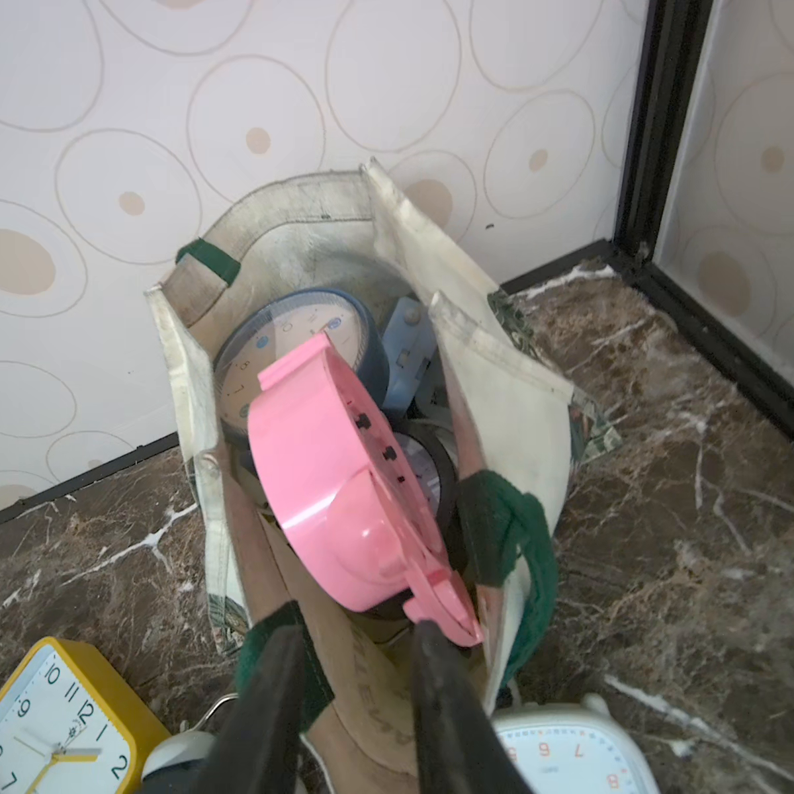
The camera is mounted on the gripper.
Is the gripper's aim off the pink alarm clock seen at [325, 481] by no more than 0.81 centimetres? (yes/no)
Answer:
no
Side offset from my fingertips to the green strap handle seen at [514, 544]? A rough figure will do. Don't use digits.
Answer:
five centimetres right
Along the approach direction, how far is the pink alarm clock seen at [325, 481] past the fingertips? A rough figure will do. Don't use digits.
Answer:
seven centimetres
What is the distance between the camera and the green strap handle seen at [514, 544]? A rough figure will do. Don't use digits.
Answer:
fifteen centimetres
